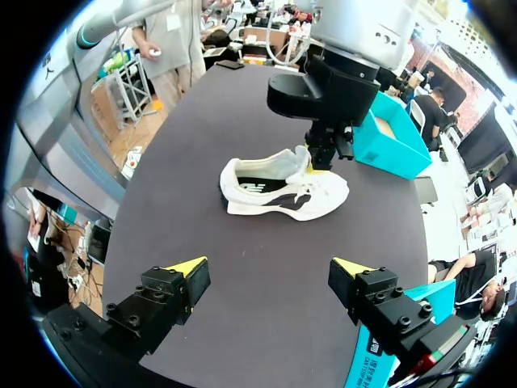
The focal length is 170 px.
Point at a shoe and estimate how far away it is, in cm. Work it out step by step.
Pixel: (280, 182)
Opposite edges: (277, 154), (289, 215)
Span in the image = sqrt((289 - 277)^2 + (215 - 154)^2) = 62 px
True span: about 13.0 cm
Distance from the camera = focal length * true span / span in the image = 170 * 13.0 / 62 = 35.6 cm
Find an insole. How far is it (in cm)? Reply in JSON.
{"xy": [255, 185], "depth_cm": 35.4}
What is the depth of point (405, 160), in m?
0.426
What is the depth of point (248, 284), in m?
0.304
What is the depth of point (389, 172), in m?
0.500
